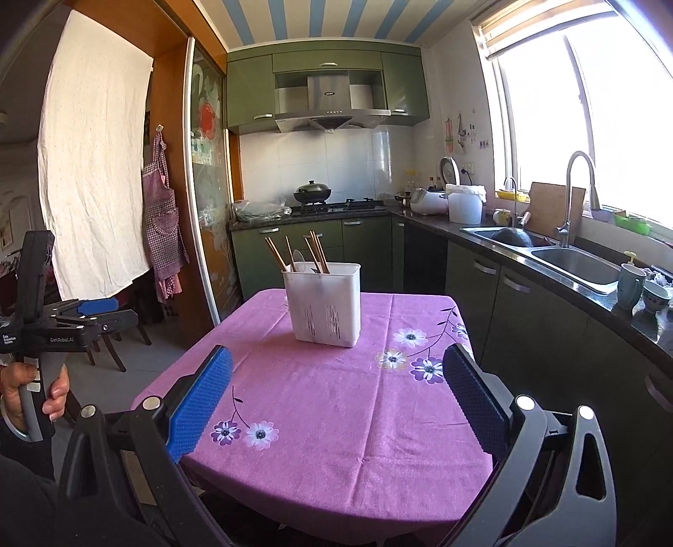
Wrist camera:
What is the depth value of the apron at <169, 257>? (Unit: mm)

Around 1308 millimeters

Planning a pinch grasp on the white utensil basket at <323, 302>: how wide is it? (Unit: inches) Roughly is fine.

Around 6 inches

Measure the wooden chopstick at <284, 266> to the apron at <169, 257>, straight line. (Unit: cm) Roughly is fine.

Around 120 centimeters

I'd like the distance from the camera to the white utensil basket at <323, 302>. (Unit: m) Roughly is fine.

Around 0.48 meters

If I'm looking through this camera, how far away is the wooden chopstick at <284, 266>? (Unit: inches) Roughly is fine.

Around 20 inches

